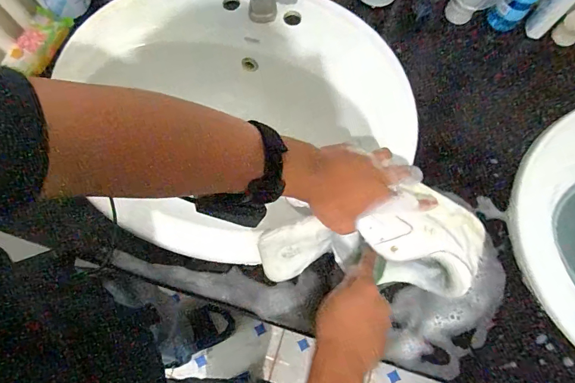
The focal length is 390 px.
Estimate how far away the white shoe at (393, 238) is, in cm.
45.6
